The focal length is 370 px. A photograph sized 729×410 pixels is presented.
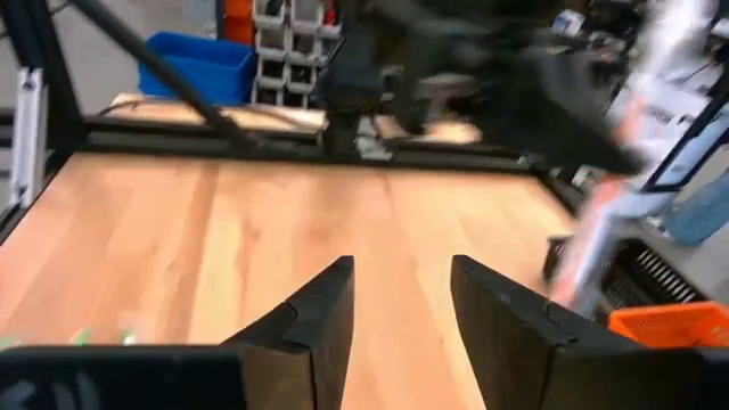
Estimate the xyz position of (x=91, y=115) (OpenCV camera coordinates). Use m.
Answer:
(-0.387, -0.128, 0.514)

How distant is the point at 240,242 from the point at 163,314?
0.366 ft

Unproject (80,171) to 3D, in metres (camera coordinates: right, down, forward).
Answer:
(-0.356, -0.043, 0.453)

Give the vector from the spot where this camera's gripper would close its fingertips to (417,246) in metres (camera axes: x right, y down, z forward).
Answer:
(0.054, 0.033, 0.358)

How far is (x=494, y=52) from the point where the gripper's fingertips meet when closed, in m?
0.134

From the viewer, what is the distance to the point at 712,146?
6.790 feet

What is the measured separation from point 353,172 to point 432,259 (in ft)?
0.638

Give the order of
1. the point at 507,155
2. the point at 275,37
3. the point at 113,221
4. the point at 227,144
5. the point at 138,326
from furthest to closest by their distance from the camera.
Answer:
the point at 275,37 > the point at 507,155 > the point at 227,144 > the point at 113,221 > the point at 138,326

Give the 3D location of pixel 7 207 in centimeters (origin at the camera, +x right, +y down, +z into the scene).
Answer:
(-38.2, 0.2, 38.8)

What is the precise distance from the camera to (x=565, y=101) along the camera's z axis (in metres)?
0.186

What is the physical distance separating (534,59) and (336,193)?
14.33 inches

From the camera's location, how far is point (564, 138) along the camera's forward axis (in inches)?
7.48

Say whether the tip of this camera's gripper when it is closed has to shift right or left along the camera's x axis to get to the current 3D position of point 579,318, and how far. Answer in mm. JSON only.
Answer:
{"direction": "right", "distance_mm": 28}

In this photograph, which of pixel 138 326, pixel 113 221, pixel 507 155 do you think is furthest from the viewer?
pixel 507 155

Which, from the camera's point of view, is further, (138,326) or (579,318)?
(138,326)

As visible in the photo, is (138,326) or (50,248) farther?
(50,248)

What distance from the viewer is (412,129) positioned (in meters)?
0.186

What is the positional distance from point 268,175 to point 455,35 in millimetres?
407

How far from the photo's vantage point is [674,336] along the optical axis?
1.311 ft

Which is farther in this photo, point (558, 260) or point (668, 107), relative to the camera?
point (668, 107)

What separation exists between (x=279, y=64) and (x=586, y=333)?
2.224m

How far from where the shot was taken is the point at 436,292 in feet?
1.354

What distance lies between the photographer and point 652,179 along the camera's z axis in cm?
216.9

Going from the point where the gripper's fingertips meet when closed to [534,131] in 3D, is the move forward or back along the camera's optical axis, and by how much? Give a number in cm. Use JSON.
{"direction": "forward", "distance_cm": 8.8}

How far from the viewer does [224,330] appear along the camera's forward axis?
32.9 centimetres

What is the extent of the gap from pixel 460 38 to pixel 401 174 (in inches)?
16.93

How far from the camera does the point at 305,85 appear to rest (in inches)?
83.03
